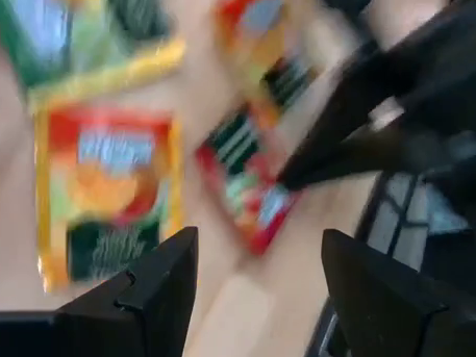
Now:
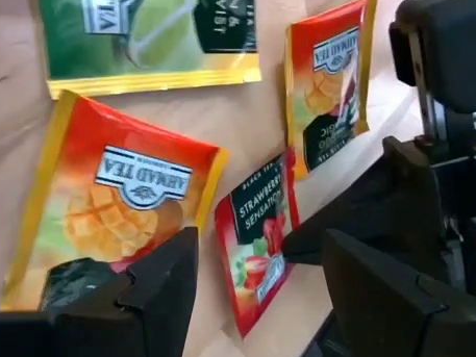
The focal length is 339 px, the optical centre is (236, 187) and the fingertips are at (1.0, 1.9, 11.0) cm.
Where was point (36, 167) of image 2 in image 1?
[35, 163]
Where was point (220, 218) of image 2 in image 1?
[204, 158]
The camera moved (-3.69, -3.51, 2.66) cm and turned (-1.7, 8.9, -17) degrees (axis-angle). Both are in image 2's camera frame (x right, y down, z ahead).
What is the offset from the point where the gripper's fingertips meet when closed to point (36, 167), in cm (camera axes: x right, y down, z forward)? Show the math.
Match in image 1: (35, 163)
Lens distortion: small
Corrected for the turn = (35, 163) rotated by (1.7, -8.9, 17) degrees = (-25, 77)
Shift in y = 77 - 167 = -90 px
Pixels from centre = 77 - 187 = -110 px
Depth = (focal length * move down - pixels from centre * move ahead) / shift = (339 * (-3.51) - (-110) * 2.66) / (-90) = (-1189.89 - (-292.6)) / (-90) = -897.29 / (-90) = 10.0 cm
Right of the camera = (x - centre x) * depth / focal length = (36 - 236) * 10.0 / 339 = -5.9 cm
Down from the camera = (y - centre y) * depth / focal length = (167 - 187) * 10.0 / 339 = -0.6 cm
Offset = (right, down, depth) - fingertips = (-5.9, -0.6, 10.0) - (1.0, 1.9, 11.0) = (-6.9, -2.5, -1.0) cm
Between the fingers? no
